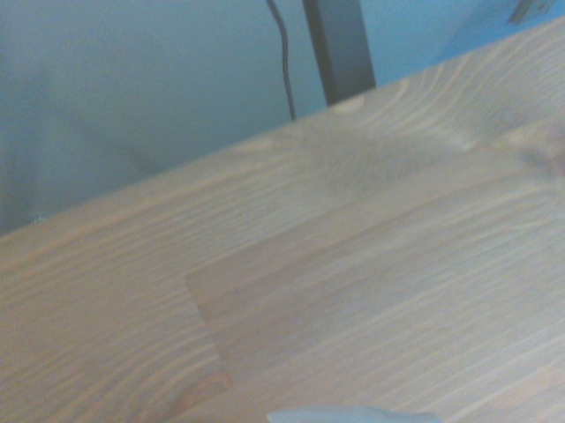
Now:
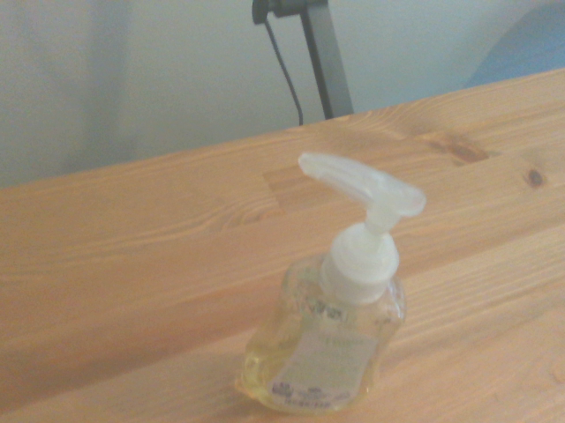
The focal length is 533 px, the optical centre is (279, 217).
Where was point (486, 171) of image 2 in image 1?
out of view
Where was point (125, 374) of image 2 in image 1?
out of view
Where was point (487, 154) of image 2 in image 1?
out of view
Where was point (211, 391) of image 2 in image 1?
out of view
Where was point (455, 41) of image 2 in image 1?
out of view
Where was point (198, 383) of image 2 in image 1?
out of view
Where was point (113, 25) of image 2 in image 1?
out of view
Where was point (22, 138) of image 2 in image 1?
out of view
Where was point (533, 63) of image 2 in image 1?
out of view
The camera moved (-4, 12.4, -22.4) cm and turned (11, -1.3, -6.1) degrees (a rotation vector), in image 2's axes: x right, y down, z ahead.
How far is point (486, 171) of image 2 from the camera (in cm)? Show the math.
Match in image 1: out of view, so can't triangulate
Depth ≈ 42.4 cm
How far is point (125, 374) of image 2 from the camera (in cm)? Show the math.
Match in image 1: out of view, so can't triangulate
Depth ≈ 31.1 cm
